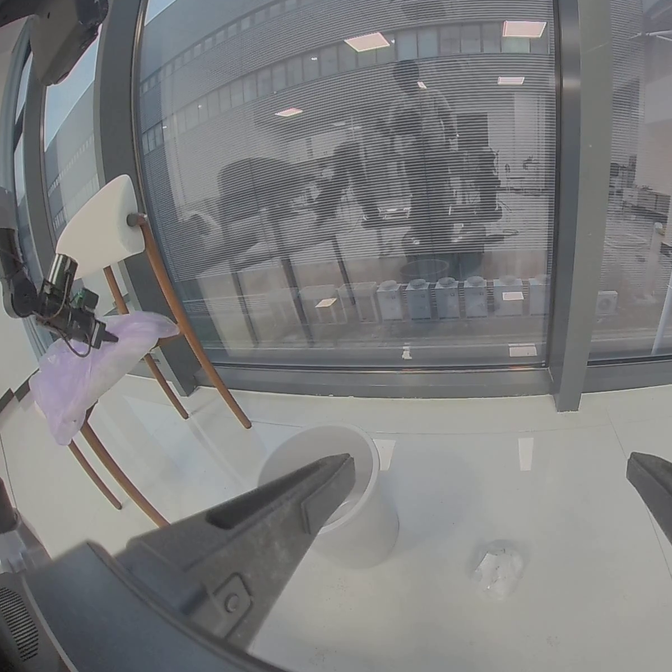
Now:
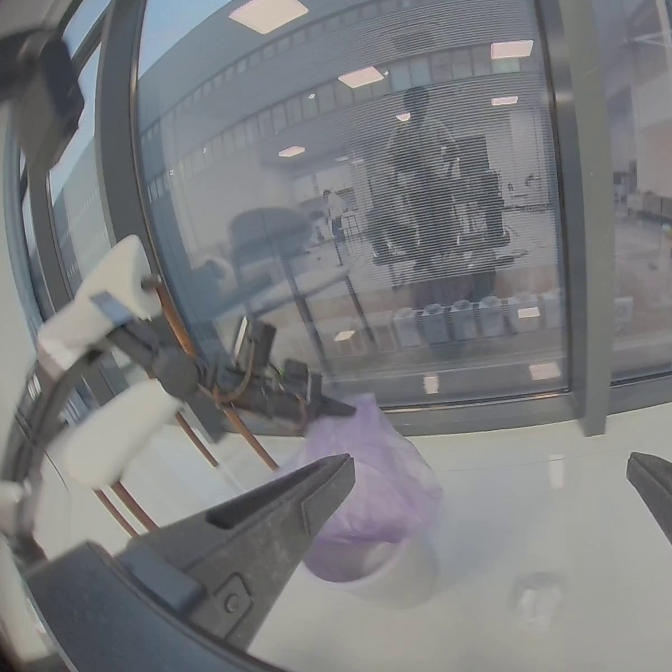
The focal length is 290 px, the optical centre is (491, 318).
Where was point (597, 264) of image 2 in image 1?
[585, 249]
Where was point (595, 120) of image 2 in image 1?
[598, 107]
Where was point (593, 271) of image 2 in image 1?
[581, 256]
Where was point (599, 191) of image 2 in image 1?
[595, 178]
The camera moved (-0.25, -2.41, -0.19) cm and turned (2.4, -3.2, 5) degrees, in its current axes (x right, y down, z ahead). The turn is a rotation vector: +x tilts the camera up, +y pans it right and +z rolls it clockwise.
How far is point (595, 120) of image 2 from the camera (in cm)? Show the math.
Match in image 1: (598, 107)
Lens distortion: too large to triangulate
Estimated depth ≈ 45.0 cm
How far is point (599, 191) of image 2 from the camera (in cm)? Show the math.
Match in image 1: (595, 178)
Lens distortion: too large to triangulate
Estimated depth ≈ 50.7 cm
